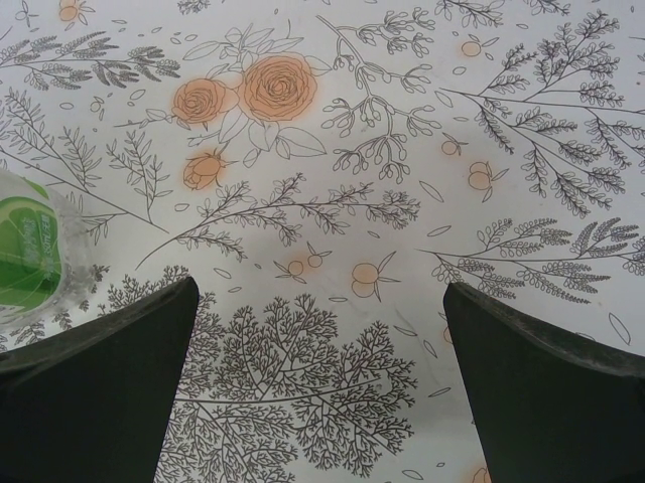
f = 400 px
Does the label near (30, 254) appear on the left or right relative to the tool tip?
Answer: The label near (30, 254) lies to the gripper's left.
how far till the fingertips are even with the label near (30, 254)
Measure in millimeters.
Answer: Ignoring sideways offset, the label near (30, 254) is ahead of the fingertips along the gripper's axis by 7 mm.
